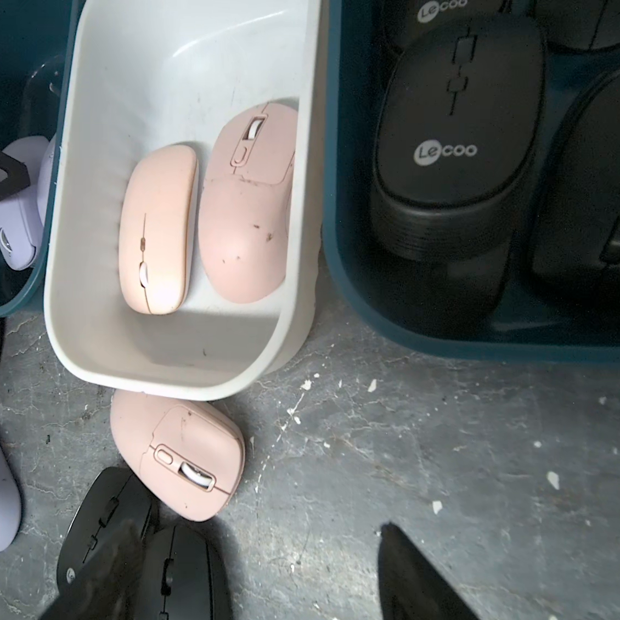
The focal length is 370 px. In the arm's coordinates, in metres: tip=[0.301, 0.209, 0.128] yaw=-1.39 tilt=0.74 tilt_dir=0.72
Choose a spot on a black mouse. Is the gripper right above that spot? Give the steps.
Black mouse: pixel (189, 592)
Spot straight below the gripper: (357, 461)
Error right in the image ~ -0.095 m
Error up in the image ~ -0.072 m
Image right, in the arm's axes = (cos(yaw), sin(yaw)) = (cos(-1.39), sin(-1.39)) = (0.180, -0.984)
Image up, in the arm's axes = (-sin(yaw), cos(yaw)) = (0.984, 0.180)
Move = error right * image right + error up * image up = -0.095 * (0.180, -0.984) + (-0.072) * (0.984, 0.180) = (-0.088, 0.081) m
Goal = tip + move = (0.301, 0.209) + (-0.088, 0.081) = (0.213, 0.290) m
Distance to move = sqrt((-0.088)**2 + 0.081**2) = 0.120 m
Lined up (within 0.02 m)? 0.120 >= 0.02, so no
